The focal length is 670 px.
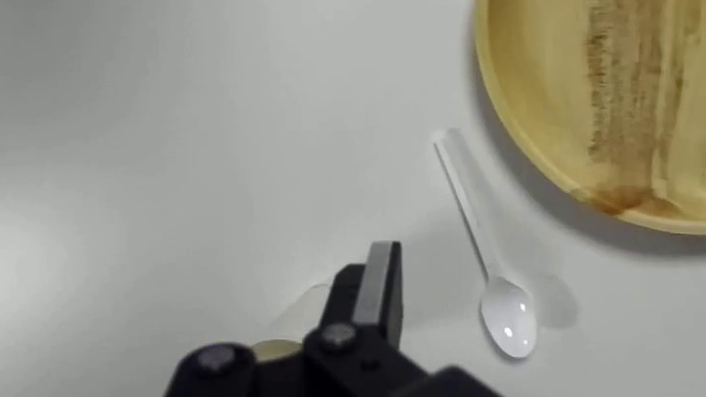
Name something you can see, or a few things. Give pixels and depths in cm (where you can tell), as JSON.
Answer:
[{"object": "pale cup", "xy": [304, 313]}, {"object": "white plastic spoon", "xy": [508, 318], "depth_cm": 46.9}]

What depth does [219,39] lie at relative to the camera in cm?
47.0

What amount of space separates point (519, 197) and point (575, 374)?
5.66 inches

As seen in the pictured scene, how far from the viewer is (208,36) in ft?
1.544

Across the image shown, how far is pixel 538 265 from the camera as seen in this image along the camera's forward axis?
18.16 inches

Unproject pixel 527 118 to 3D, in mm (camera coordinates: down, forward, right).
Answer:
(-50, 405, 108)

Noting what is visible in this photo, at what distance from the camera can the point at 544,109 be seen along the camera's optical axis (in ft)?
1.330

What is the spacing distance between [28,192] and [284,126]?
0.212 m

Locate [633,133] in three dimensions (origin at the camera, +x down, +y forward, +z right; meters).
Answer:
(-0.040, 0.395, 0.174)

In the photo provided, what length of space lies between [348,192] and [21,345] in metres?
0.316

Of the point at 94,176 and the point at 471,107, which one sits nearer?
the point at 471,107

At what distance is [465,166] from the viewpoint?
0.452 m

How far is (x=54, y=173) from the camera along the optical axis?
0.536 m

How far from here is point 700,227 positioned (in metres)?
0.381

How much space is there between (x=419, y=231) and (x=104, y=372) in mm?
295

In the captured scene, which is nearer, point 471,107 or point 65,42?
point 471,107

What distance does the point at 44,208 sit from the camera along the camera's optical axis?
54.9 cm
